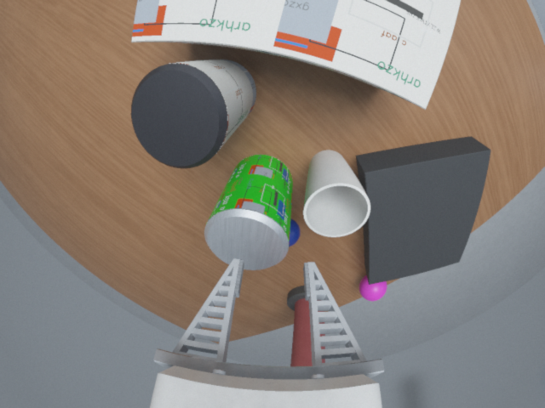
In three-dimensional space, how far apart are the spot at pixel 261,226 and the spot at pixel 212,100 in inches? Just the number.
3.8

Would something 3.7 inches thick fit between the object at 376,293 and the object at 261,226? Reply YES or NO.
YES

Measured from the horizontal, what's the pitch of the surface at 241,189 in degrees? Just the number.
90

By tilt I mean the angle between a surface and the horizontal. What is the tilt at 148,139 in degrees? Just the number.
0

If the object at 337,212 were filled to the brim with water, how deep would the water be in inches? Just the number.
3.2

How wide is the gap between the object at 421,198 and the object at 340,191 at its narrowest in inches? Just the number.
0.3

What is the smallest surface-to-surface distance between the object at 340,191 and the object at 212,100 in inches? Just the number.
3.1

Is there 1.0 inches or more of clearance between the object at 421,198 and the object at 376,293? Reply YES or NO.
NO

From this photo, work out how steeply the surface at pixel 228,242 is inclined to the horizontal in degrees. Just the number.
0

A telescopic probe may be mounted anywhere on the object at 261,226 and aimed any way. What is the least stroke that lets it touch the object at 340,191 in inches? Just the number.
0.6

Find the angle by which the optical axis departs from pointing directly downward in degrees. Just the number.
37

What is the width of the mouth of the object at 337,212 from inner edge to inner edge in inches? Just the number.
2.1

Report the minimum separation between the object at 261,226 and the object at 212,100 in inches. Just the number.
1.6

